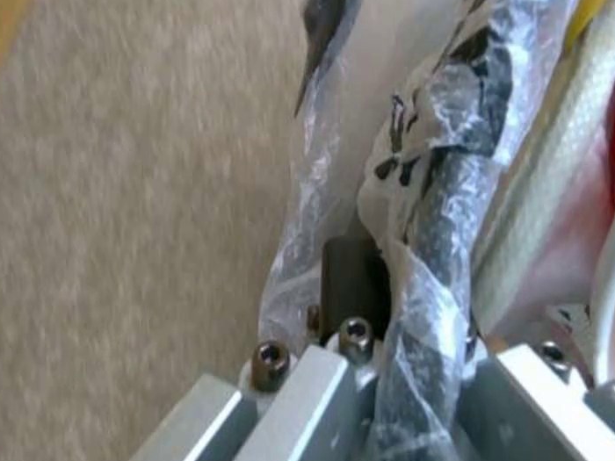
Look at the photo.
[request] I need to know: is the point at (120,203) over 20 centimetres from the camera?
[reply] yes
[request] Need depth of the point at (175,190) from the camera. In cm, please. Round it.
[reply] About 36 centimetres.
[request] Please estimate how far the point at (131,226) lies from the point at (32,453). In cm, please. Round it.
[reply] The distance is about 14 centimetres.
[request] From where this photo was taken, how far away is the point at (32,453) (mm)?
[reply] It's roughly 313 millimetres from the lens.
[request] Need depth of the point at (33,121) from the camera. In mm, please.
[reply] 366 millimetres from the camera.
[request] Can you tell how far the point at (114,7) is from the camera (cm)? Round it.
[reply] The camera is 39 centimetres from the point at (114,7).
